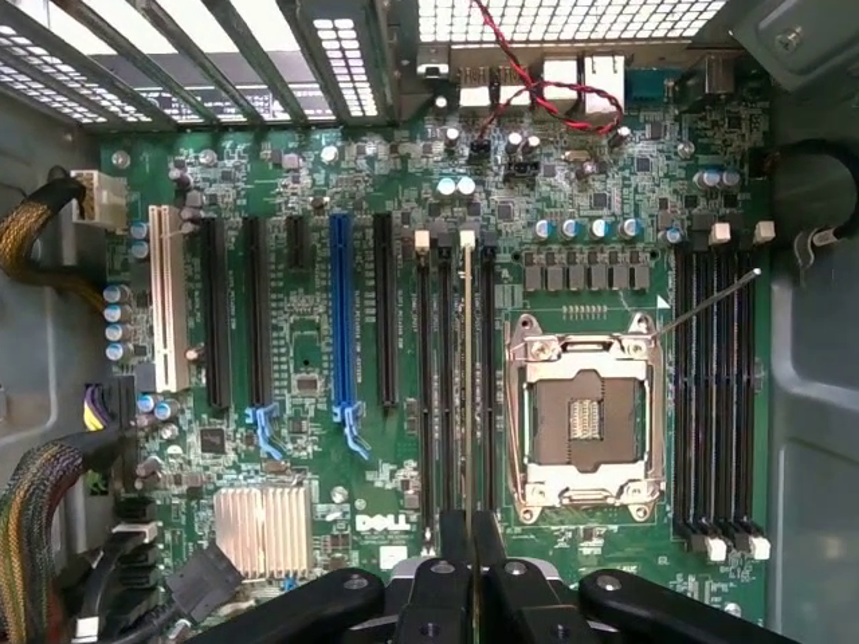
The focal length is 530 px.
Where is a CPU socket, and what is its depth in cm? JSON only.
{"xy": [588, 416], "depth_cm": 25.7}
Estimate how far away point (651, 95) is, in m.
0.246
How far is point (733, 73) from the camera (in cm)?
22.8
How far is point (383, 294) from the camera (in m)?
0.251
